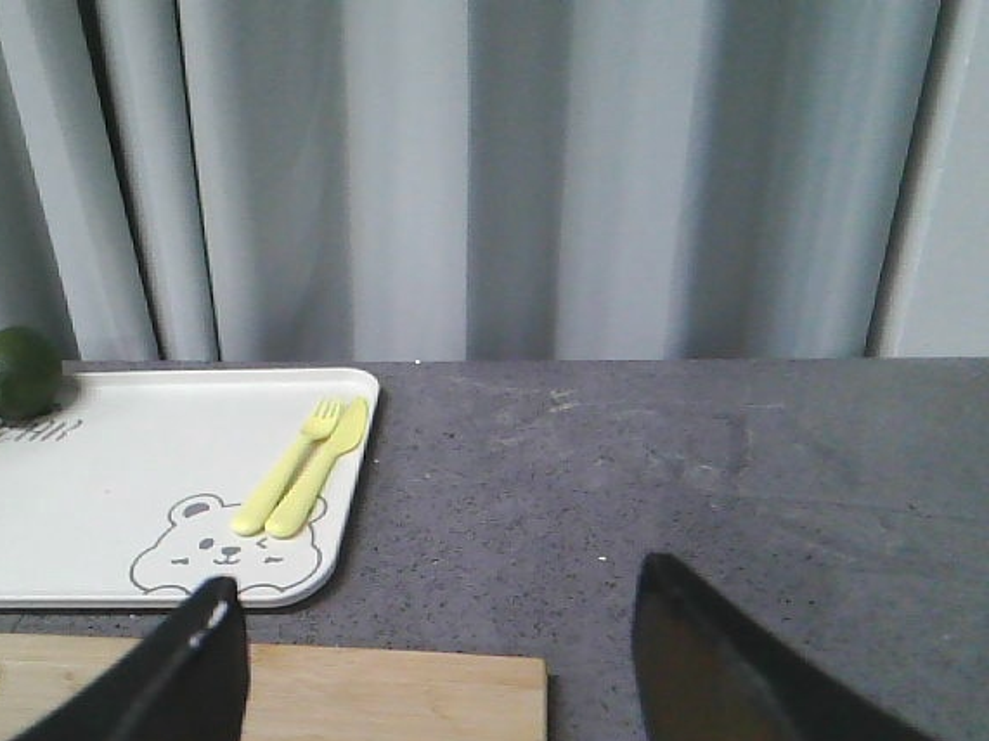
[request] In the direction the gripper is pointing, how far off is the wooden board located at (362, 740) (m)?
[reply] 0.204
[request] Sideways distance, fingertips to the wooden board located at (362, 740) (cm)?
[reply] left: 3.4
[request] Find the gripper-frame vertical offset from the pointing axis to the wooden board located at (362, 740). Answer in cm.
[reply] down: 20.5
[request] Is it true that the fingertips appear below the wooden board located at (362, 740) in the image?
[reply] no
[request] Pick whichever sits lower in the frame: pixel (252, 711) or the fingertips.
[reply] pixel (252, 711)
